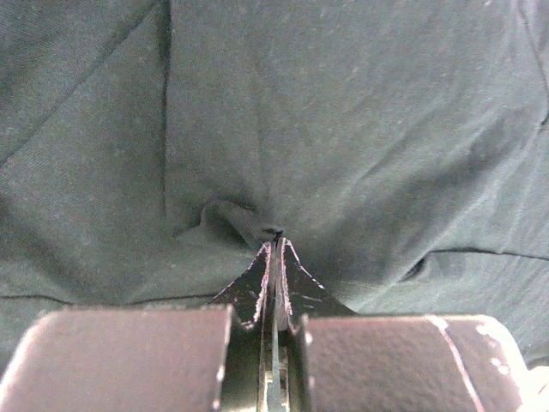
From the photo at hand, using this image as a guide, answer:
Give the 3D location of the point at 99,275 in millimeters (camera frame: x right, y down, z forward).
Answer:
(-73, 28, 134)

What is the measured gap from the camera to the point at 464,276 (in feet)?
0.81

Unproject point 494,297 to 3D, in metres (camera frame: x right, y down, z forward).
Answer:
(0.199, 0.083, 0.308)

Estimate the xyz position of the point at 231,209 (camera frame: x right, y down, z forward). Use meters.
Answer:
(-0.021, 0.001, 0.145)

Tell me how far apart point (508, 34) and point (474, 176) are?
7.2 centimetres

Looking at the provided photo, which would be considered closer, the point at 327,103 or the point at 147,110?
the point at 147,110

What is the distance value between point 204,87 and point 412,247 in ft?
0.47

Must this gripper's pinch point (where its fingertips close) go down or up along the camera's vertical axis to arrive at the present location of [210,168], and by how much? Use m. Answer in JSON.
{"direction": "up", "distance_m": 0.034}

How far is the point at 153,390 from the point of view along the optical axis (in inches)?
1.16

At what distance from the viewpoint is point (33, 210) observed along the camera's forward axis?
0.12 meters

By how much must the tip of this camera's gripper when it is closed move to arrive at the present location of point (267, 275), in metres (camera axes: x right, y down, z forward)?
(-0.002, 0.002, -0.046)

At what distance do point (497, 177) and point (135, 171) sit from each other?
7.63 inches

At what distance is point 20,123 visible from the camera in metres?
0.11

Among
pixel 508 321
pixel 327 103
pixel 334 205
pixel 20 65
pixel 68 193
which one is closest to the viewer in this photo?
pixel 20 65

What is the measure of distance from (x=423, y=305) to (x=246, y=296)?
20.9 centimetres

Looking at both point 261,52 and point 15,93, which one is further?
point 261,52

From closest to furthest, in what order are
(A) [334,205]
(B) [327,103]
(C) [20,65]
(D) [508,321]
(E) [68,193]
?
(C) [20,65], (E) [68,193], (B) [327,103], (A) [334,205], (D) [508,321]

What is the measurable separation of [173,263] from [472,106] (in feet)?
0.54

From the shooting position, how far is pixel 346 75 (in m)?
0.14

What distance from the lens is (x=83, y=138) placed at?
0.380ft

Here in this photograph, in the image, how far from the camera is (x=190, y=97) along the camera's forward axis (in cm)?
12.5

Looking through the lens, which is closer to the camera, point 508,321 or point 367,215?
point 367,215

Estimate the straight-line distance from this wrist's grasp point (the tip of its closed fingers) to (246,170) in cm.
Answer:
3.7

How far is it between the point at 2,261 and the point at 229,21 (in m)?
0.12

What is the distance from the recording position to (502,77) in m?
0.17

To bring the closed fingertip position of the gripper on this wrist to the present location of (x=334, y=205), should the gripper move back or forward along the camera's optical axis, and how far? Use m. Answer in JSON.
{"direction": "forward", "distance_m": 0.022}

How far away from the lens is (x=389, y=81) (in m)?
0.15
